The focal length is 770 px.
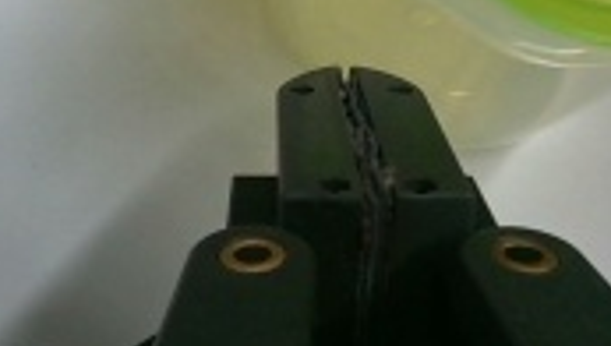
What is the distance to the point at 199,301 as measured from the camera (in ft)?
0.22

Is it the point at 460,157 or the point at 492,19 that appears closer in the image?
the point at 492,19

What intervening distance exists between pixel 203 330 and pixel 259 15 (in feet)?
0.39

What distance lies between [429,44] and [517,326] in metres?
0.11

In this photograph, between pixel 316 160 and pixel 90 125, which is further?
pixel 90 125

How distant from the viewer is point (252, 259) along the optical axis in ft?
0.25

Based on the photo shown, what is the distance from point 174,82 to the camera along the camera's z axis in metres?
0.16

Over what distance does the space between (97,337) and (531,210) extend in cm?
9.2

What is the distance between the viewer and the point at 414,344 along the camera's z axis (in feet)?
0.27

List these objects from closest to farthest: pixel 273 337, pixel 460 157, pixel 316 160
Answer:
pixel 273 337 → pixel 316 160 → pixel 460 157

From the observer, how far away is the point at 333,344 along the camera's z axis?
0.269ft

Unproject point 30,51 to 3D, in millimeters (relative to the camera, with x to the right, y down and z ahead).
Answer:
(-56, -25, 152)

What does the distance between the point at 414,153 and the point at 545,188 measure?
0.09m

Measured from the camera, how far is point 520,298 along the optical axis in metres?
0.07

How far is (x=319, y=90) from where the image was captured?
0.349ft

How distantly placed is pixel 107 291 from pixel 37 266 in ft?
0.04

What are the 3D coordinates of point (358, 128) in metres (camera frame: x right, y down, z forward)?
(0.006, -0.006, 0.096)

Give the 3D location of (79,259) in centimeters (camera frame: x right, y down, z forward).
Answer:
(-4.0, 1.5, 13.6)

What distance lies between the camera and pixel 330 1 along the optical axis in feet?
0.56

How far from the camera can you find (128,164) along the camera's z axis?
0.15 meters

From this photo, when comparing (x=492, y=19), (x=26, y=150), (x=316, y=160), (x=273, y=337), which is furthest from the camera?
(x=26, y=150)

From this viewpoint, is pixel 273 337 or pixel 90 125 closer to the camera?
pixel 273 337

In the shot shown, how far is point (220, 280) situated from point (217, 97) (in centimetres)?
9.3
